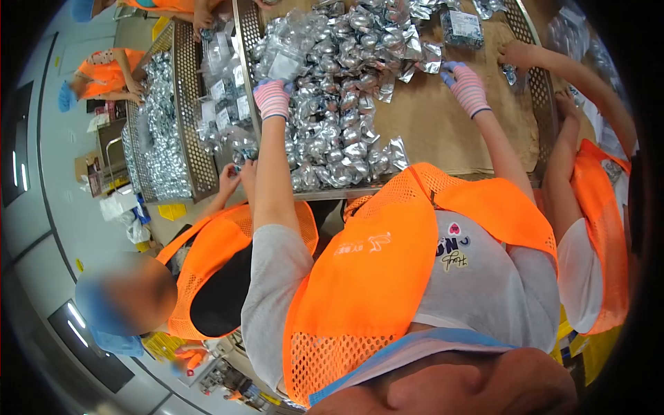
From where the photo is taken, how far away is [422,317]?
0.16m

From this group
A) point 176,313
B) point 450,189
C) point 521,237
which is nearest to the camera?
point 521,237

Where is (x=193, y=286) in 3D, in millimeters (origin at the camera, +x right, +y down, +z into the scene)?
(-300, 195, 412)

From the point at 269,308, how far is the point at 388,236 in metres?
0.17

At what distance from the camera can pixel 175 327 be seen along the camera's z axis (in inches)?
14.80

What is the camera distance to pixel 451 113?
445mm

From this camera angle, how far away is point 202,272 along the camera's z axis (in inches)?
17.60

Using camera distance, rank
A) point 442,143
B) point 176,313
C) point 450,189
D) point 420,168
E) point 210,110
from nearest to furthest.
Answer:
point 450,189
point 420,168
point 176,313
point 442,143
point 210,110

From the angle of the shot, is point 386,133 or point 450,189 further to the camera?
point 386,133

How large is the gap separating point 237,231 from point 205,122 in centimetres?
45.9

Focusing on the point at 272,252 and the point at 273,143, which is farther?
the point at 273,143

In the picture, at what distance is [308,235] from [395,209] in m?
0.52

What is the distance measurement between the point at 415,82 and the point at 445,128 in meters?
0.14

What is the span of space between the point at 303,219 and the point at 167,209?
2363 millimetres

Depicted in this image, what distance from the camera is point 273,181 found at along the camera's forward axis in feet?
1.22

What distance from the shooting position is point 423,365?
6.3 cm

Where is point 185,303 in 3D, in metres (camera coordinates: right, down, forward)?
(-0.318, 0.234, 0.388)

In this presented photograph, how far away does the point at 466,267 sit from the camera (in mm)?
190

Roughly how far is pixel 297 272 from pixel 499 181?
36.1 cm

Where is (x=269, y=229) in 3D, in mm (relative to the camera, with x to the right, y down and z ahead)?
(-77, 38, 318)

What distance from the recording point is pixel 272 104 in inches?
16.71

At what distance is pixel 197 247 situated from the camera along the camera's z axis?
1.695 ft

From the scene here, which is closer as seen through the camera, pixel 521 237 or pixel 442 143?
pixel 521 237
